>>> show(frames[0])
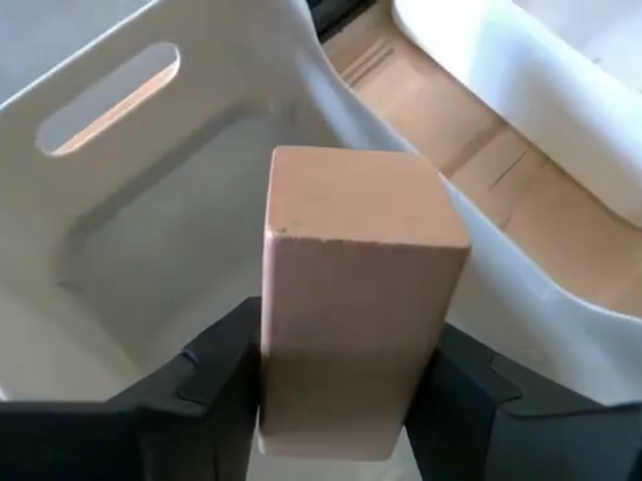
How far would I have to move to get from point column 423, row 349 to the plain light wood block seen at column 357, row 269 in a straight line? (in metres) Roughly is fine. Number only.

0.02

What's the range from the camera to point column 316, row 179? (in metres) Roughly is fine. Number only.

0.08

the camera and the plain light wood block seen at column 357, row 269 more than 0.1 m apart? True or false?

False.

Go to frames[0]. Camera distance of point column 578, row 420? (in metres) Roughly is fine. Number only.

0.05

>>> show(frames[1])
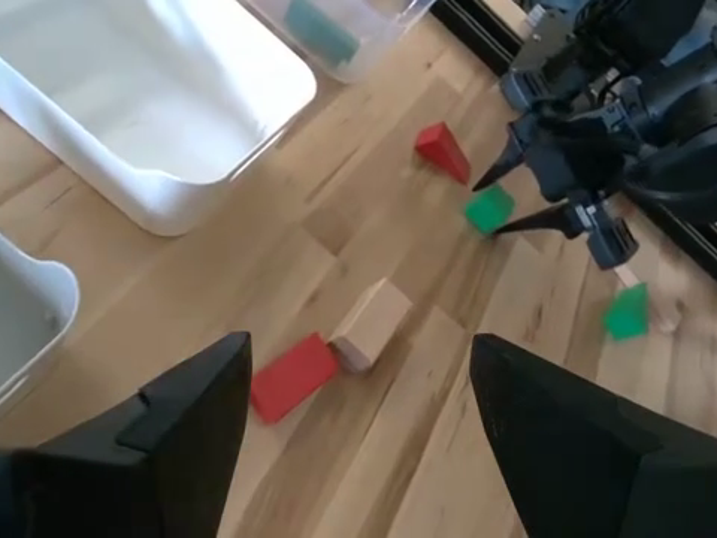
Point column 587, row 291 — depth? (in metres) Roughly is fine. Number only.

0.52

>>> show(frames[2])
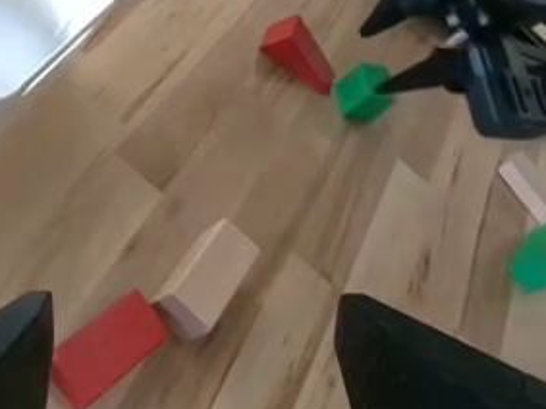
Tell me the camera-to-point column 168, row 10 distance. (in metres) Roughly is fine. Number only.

0.44

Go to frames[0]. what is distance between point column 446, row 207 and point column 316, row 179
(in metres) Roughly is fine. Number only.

0.02

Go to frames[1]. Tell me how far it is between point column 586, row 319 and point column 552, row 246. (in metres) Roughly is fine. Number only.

0.08

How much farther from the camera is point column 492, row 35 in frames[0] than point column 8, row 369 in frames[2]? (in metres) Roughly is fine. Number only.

0.11

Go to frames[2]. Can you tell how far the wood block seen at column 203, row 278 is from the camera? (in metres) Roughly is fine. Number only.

0.33

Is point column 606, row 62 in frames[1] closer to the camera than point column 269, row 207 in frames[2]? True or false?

False.

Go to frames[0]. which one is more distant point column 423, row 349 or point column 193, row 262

point column 193, row 262

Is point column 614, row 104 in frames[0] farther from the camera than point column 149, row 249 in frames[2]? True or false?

False.

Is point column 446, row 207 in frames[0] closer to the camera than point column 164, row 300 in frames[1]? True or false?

True.

